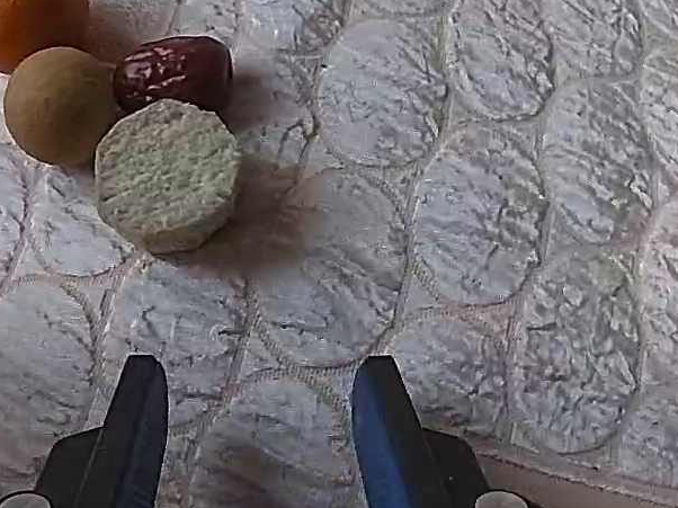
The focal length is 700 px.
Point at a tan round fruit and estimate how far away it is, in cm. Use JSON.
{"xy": [58, 97], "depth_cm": 14.7}
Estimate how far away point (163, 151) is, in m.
0.143
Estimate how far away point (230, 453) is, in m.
0.133
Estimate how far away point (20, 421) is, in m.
0.139
